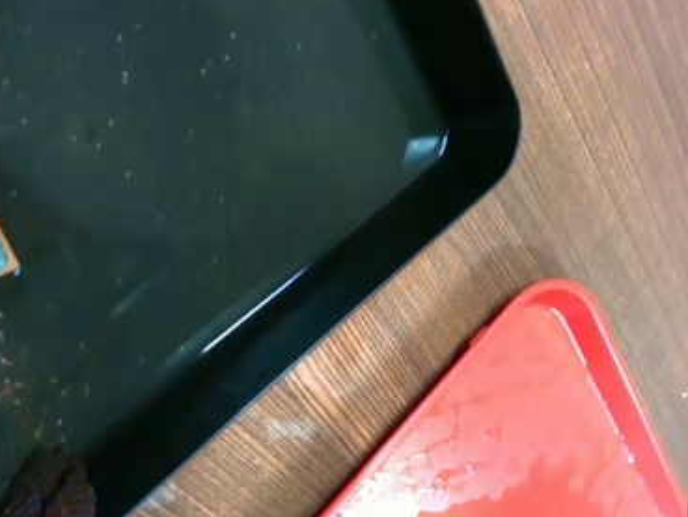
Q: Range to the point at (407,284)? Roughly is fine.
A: 27 centimetres
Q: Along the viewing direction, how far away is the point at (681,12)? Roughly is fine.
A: 34 centimetres
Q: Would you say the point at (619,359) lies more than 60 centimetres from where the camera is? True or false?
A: False
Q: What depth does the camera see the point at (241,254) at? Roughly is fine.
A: 23 centimetres
